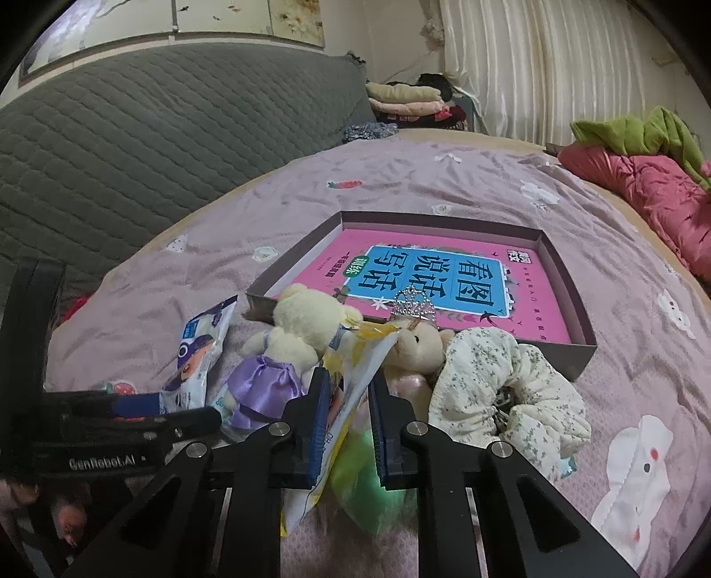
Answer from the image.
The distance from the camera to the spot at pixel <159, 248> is 16.8 in.
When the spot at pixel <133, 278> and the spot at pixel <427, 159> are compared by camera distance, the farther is the spot at pixel <427, 159>.
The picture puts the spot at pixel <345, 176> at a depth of 24.2 in.
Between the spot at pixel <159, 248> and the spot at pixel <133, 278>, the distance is 3.8 in.
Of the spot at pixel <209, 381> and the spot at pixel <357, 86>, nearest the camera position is the spot at pixel <209, 381>.
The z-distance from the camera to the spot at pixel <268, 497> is 2.0 in.
